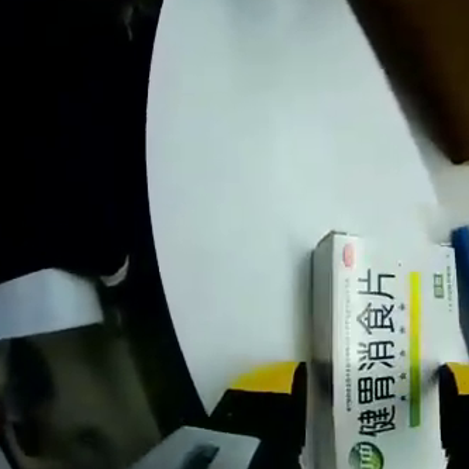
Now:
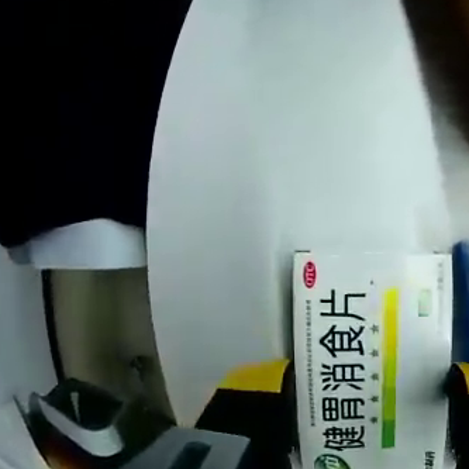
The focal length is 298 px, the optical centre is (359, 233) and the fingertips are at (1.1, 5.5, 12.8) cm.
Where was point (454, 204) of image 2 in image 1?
[443, 201]
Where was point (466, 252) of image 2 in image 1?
out of view
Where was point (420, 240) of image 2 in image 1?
[427, 233]
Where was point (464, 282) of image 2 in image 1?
[467, 263]
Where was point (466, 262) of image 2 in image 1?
out of view
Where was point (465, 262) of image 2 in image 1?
[468, 245]
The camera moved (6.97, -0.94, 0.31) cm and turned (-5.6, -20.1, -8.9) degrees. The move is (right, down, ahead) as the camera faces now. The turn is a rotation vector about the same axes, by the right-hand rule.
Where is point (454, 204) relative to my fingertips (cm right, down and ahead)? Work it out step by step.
Match in image 1: (443, 201)
Lens distortion: small
Corrected for the turn = (443, 201) rotated by (5.6, 20.1, 8.9) degrees = (584, 187)
Disparity in x = 584 - 454 = 130 px
Pixels from centre = 584 - 359 = 225 px
Depth = (focal length * move right - pixels from centre * move ahead) / disparity = (298 * 6.97 - 225 * 0.31) / 130 = (2077.06 - 69.75) / 130 = 2007.31 / 130 = 15.4 cm
Right of the camera: about 5.1 cm
Down from the camera: about -1.6 cm
Offset = (right, down, depth) - fingertips = (5.1, -1.6, 15.4) - (1.1, 5.5, 12.8) = (4.0, -7.1, 2.6) cm
Between the fingers? no
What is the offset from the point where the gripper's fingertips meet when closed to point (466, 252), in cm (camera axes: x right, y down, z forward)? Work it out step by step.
Match in image 1: out of view, so can't triangulate
Depth: about 13.9 cm
Right of the camera: about 5.2 cm
Down from the camera: about 0.9 cm
Offset = (right, down, depth) - fingertips = (5.2, 0.9, 13.9) - (1.1, 5.5, 12.8) = (4.1, -4.6, 1.1) cm
Between the fingers? no
